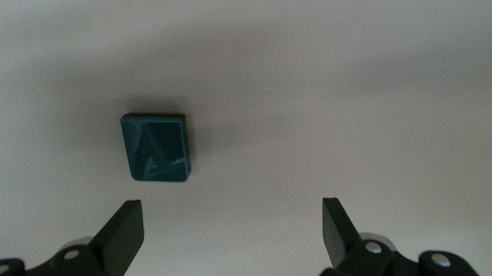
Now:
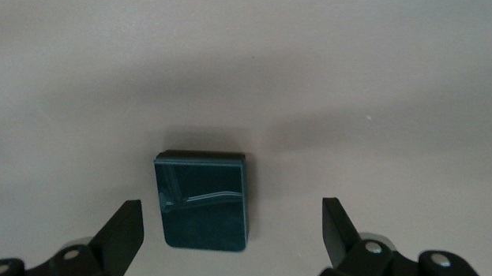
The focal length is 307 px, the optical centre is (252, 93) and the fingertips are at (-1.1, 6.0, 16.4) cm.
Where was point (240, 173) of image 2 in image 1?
[180, 127]
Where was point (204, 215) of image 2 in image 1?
[157, 157]
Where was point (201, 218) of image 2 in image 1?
[155, 159]
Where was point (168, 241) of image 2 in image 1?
[133, 176]
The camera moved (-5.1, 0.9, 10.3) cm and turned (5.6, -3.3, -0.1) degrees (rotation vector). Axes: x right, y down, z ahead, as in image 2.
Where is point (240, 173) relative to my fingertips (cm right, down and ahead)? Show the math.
Match in image 1: (180, 127)
Lens distortion: small
Without the rotation = (180, 127) rotated by (-5.6, 3.3, 0.1) degrees = (197, 157)
Shift in x = 197 - 240 = -43 px
Pixels from centre = 197 - 252 = -55 px
Depth = (focal length * move right - pixels from centre * move ahead) / shift = (307 * (-5.1) - (-55) * 10.3) / (-43) = (-1565.7 - (-566.5)) / (-43) = -999.2 / (-43) = 23.2 cm
Right of the camera = (x - centre x) * depth / focal length = (240 - 252) * 23.2 / 307 = -0.9 cm
Down from the camera = (y - centre y) * depth / focal length = (173 - 93) * 23.2 / 307 = 6.0 cm
From the fingertips = (right, down, depth) - fingertips = (-0.9, 6.0, 23.2) - (-1.1, 6.0, 16.4) = (0.2, 0.0, 6.8) cm
Between the fingers? no
